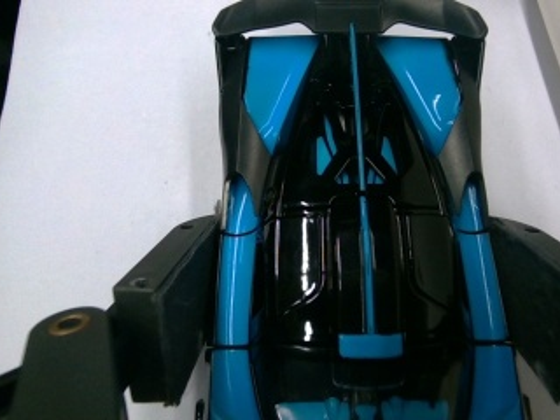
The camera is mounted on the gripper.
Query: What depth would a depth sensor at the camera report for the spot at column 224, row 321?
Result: 7 cm
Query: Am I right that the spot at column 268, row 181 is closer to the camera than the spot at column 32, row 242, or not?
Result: Yes
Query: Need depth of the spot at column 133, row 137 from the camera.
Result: 13 cm
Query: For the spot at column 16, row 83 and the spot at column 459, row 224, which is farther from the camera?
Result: The spot at column 16, row 83
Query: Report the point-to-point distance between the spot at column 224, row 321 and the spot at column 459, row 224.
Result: 5 cm
